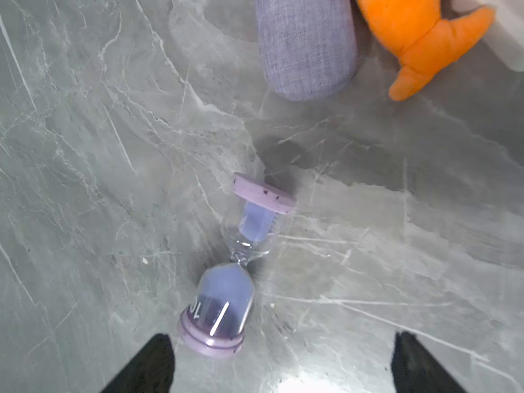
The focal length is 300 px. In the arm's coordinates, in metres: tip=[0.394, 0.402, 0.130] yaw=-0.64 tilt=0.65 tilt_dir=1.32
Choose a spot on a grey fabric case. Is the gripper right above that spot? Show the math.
Grey fabric case: pixel (300, 7)
Where the gripper would land: (323, 285)
Offset right in the picture ~ -0.007 m
Offset up in the picture ~ 0.157 m
Picture right, in the arm's axes = (cos(yaw), sin(yaw)) = (cos(-0.64), sin(-0.64)) = (0.802, -0.597)
Picture up, in the arm's axes = (-sin(yaw), cos(yaw)) = (0.597, 0.802)
Move = offset right * picture right + offset up * picture up = -0.007 * (0.802, -0.597) + 0.157 * (0.597, 0.802) = (0.088, 0.130) m
New position = tip + move = (0.394, 0.402) + (0.088, 0.130) = (0.482, 0.532) m
Distance to move = sqrt(0.088**2 + 0.130**2) = 0.157 m
Lined up (within 0.02 m)? 0.157 >= 0.02, so no
